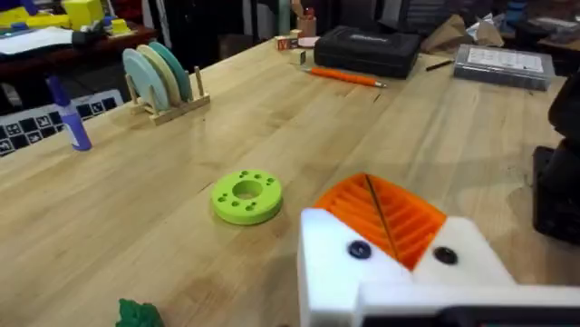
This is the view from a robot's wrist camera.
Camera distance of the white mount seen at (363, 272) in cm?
10.7 cm
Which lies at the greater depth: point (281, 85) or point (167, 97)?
point (281, 85)
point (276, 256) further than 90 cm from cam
no
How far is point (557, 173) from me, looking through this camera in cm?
40.9 cm
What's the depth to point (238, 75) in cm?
77.8 cm
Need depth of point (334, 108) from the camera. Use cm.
64.0 cm
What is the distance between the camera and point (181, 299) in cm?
31.6 cm
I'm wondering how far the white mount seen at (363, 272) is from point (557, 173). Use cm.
43.3 cm
